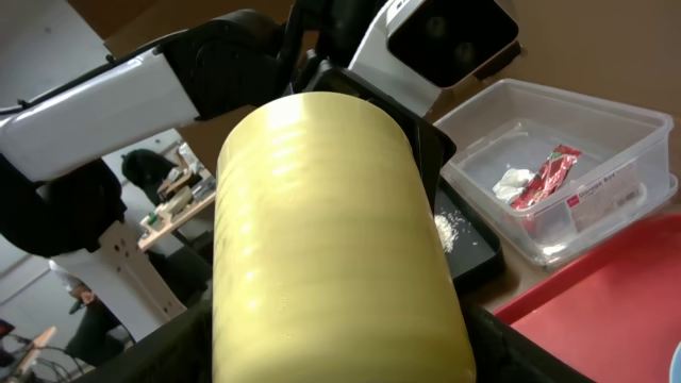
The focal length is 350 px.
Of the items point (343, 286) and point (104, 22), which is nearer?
point (343, 286)

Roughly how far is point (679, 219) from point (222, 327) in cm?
47.3

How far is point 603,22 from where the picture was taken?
48.5 centimetres

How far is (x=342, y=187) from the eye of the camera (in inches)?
3.37

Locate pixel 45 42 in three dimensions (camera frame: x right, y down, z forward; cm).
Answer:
(-234.9, -119.7, 275.4)

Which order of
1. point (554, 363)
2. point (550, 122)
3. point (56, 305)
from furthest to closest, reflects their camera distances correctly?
1. point (56, 305)
2. point (550, 122)
3. point (554, 363)

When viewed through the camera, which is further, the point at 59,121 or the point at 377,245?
the point at 59,121

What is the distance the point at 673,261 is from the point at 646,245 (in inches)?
1.07

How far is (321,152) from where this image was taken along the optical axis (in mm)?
91

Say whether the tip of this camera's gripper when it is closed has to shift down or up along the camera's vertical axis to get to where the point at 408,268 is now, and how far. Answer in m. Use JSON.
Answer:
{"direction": "up", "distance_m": 0.017}

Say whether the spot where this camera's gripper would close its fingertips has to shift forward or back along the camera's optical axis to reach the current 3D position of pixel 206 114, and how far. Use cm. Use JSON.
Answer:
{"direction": "forward", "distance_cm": 15.2}

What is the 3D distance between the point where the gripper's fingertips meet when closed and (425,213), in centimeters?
3.8

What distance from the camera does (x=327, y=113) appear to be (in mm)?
99

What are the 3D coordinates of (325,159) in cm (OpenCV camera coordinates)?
(-0.3, -0.8, 9.0)

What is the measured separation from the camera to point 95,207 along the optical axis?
1.126 ft

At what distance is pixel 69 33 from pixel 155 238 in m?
1.82

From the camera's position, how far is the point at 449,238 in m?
0.54

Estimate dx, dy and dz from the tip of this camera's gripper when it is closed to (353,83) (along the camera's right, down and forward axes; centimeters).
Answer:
(0.8, -8.3, 6.1)

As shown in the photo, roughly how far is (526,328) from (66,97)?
47.9 cm

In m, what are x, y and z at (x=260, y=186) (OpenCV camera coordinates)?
(-0.020, -0.001, 0.089)

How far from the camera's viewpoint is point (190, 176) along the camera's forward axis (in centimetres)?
284.9

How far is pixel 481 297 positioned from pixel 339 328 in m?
0.43

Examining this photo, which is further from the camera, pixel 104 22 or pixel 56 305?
pixel 56 305

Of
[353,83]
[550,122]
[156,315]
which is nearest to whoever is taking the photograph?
[353,83]

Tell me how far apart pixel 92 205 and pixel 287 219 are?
1.140ft

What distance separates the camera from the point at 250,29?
0.719 feet

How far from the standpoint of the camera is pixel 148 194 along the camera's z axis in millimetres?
3011
